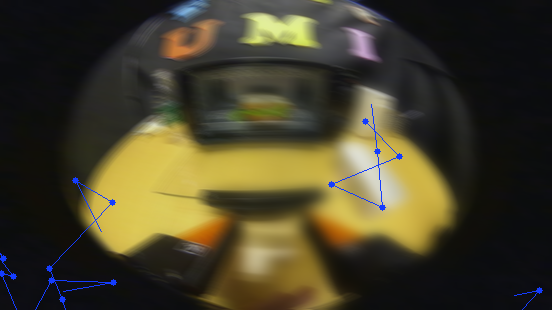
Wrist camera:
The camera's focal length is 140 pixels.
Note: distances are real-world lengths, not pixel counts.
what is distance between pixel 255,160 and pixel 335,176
about 5.6 inches
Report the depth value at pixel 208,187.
about 7.5 inches
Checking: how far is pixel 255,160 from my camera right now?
about 9.5 inches
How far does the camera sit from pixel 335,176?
about 8.2 inches
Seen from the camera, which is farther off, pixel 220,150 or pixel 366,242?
pixel 220,150
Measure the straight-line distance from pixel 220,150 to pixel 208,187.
about 4.0 inches
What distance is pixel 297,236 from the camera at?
about 5.4 inches
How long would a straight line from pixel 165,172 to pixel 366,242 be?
about 12.6 inches
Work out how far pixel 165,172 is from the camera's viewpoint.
about 8.3 inches
